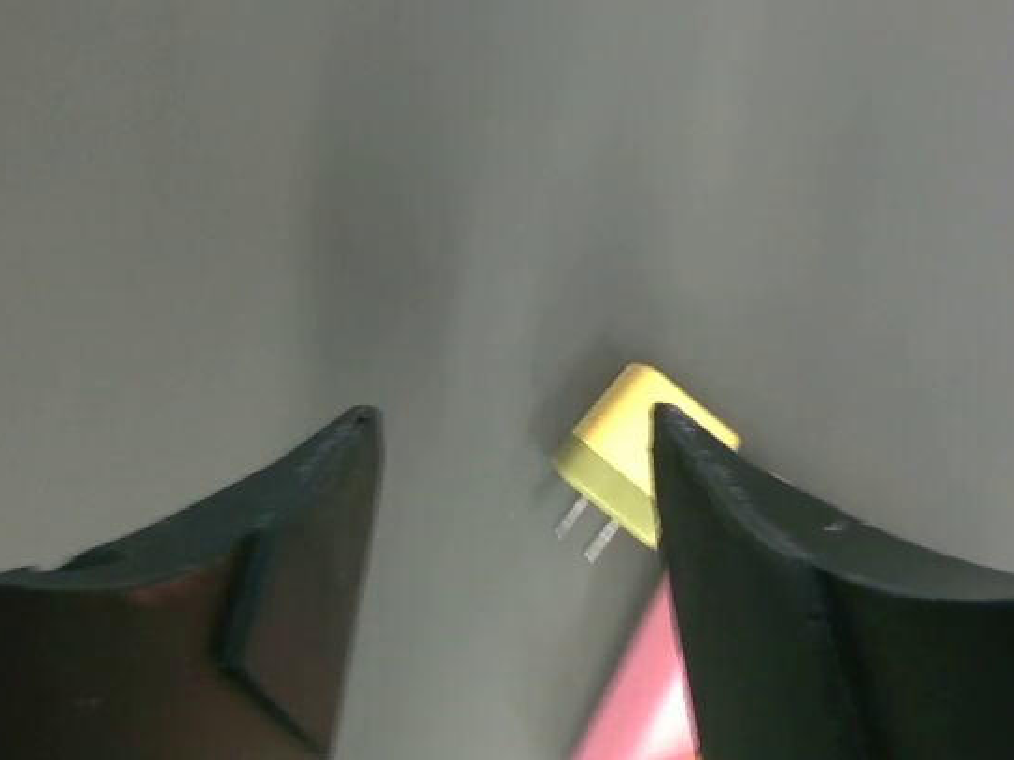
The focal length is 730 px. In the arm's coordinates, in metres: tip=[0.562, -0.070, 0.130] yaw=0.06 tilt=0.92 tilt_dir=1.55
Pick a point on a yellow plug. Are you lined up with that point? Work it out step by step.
Yellow plug: pixel (604, 458)
Where the gripper would land, going straight down: (486, 398)
Error right in the image ≈ 0.036 m
Error up in the image ≈ -0.018 m
Image right, in the arm's axes = (cos(yaw), sin(yaw)) = (cos(0.06), sin(0.06)) = (0.998, 0.060)
Image up, in the arm's axes = (-sin(yaw), cos(yaw)) = (-0.060, 0.998)
Move = error right × image right + error up × image up = 0.036 × (0.998, 0.060) + (-0.018) × (-0.060, 0.998) = (0.037, -0.016) m
New position = tip + move = (0.562, -0.070) + (0.037, -0.016) = (0.599, -0.086) m
Length of the move = √(0.037² + (-0.016)²) = 0.040 m
Lined up (within 0.02 m)? 0.040 ≥ 0.02, so no
